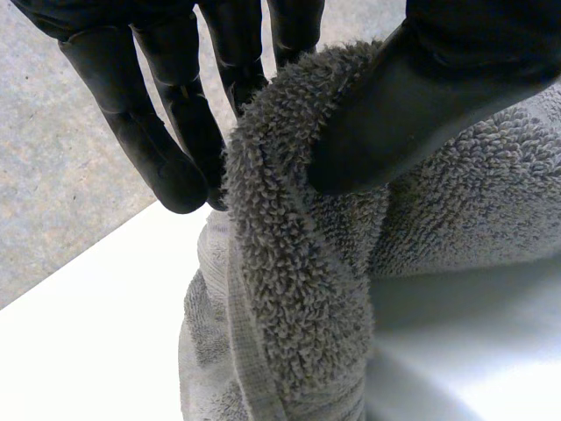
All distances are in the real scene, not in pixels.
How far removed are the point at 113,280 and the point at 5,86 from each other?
0.39 m

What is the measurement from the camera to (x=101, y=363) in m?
0.44

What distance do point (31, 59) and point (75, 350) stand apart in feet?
1.69

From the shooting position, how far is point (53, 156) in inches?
25.70

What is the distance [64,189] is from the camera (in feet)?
2.20

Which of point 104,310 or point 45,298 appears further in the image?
point 45,298

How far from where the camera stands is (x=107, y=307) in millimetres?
523

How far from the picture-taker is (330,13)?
92.1cm

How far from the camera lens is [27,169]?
0.64 meters

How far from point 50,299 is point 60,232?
14.5 centimetres

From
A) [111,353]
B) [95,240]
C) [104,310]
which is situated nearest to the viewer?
[111,353]

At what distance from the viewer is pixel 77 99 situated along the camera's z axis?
2.160 feet

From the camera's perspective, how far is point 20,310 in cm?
59.7

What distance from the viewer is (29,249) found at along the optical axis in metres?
0.66

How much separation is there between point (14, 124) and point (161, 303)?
17.39 inches

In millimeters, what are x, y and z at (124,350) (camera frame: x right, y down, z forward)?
(-203, 178, 443)

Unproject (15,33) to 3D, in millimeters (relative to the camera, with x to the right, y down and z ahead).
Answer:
(-465, -314, 598)

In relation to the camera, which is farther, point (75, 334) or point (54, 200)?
point (54, 200)

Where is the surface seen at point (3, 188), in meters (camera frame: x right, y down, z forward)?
(-0.506, -0.046, 0.622)

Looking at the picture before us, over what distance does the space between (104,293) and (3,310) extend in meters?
0.23

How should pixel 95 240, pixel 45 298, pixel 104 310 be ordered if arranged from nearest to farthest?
pixel 104 310 < pixel 45 298 < pixel 95 240

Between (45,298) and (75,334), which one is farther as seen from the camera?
(45,298)

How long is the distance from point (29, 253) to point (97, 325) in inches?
11.18
